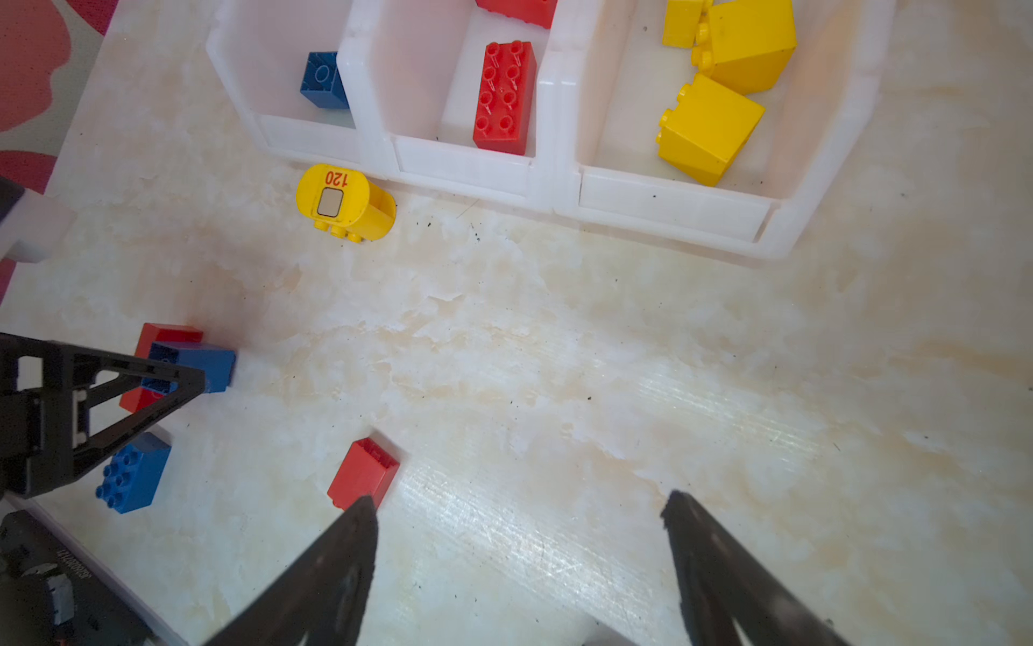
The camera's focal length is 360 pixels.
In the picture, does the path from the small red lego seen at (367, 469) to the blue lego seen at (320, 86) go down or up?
up
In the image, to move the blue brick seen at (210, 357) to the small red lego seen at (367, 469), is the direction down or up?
down
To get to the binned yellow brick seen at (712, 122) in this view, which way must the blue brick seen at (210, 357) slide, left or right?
right
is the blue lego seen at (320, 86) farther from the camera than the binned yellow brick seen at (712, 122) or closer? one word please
farther
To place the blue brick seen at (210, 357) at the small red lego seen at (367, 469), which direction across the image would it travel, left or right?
right
